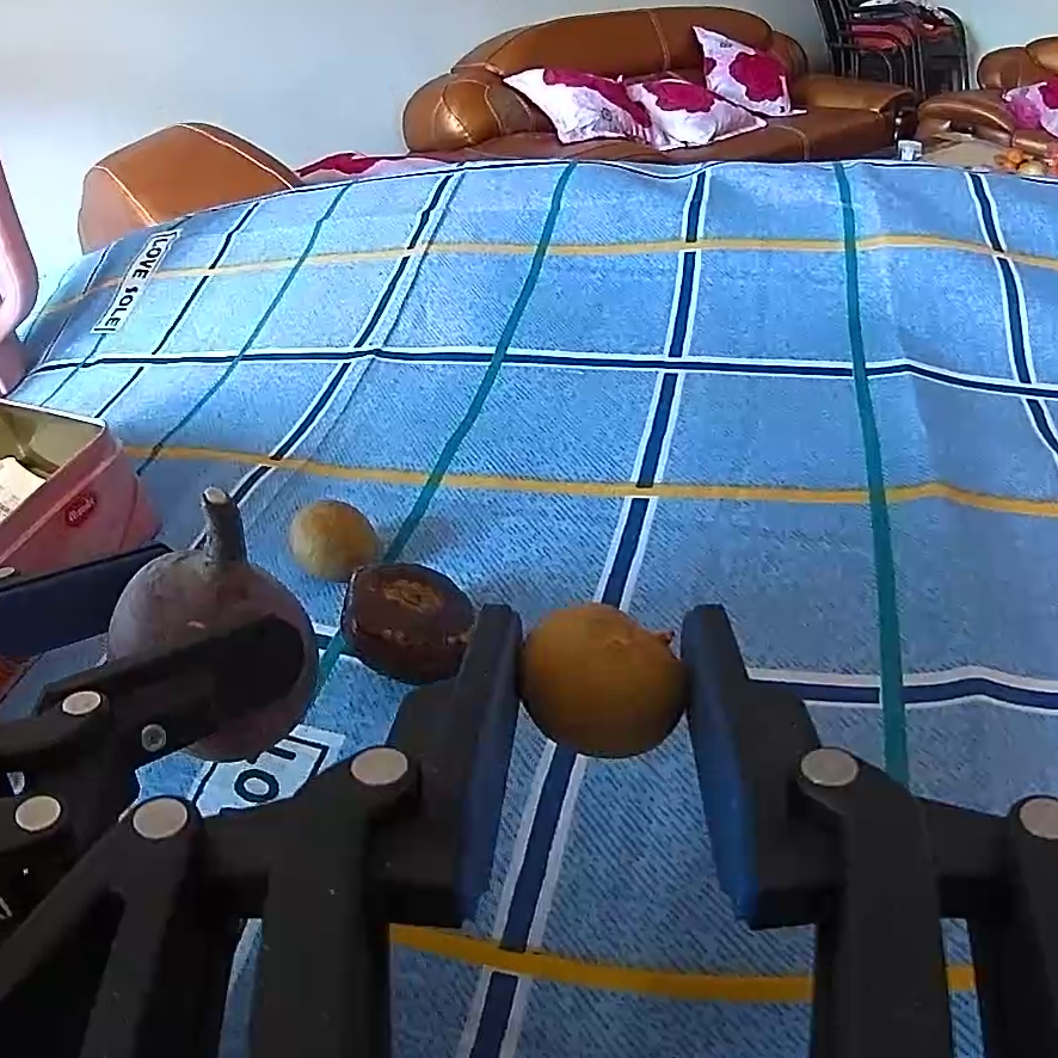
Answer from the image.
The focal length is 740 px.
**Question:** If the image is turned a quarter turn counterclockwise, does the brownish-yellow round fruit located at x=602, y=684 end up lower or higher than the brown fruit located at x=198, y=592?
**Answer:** higher

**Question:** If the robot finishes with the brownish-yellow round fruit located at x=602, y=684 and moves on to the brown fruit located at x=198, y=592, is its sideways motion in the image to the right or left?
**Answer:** left

